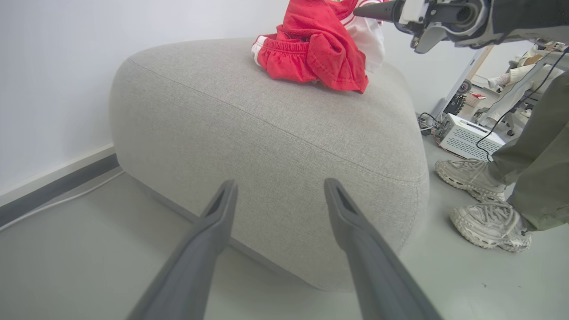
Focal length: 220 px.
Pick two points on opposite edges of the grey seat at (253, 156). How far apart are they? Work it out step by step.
True size ~ 52.2 cm
Endpoints: (110, 126), (429, 194)
Apparent size = sqrt((429 - 110)**2 + (194 - 126)**2) = 326 px
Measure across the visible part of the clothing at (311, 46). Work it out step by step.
True size ~ 22.3 cm
Endpoints: (251, 46), (383, 46)
Apparent size = 383 - 251 = 132 px
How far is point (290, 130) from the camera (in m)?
0.289
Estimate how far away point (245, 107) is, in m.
0.300
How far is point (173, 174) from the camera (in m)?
0.361
